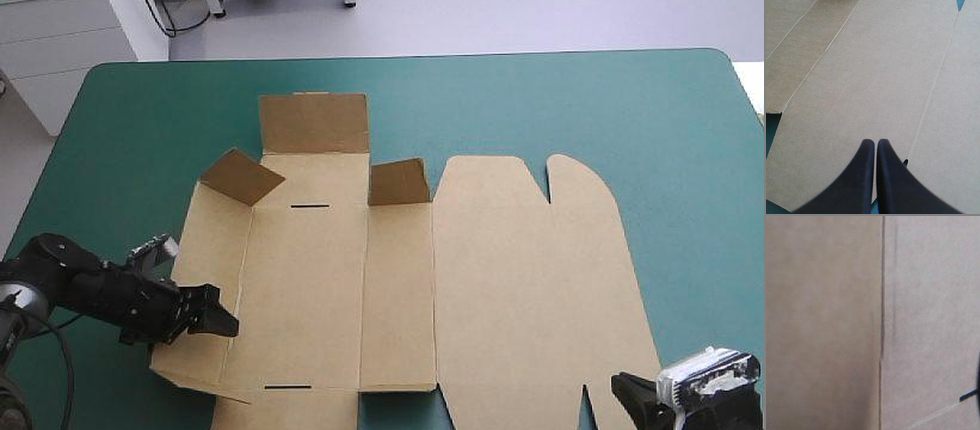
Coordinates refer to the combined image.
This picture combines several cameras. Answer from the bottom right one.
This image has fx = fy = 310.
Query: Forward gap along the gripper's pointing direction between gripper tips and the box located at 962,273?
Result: 6.9 cm
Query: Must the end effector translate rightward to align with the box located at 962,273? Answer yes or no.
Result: yes
